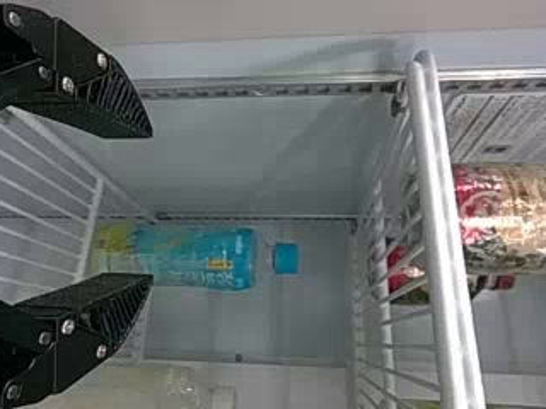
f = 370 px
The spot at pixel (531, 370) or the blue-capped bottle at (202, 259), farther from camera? spot at pixel (531, 370)
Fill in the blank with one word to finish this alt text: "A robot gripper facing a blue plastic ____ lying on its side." Bottle
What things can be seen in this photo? Black gripper jaws, a blue bottle with a blue cap, light-coloured wire racks, and red and beige patterned packages or bottles are in view.
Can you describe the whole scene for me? A black two-jawed gripper reaches in from the left towards a pale compartment divided by light-coloured wire racks. A blue bottle lies on its side between the racks, with its cap pointing right. Behind the rack on the right are items with red and beige patterned wrapping.
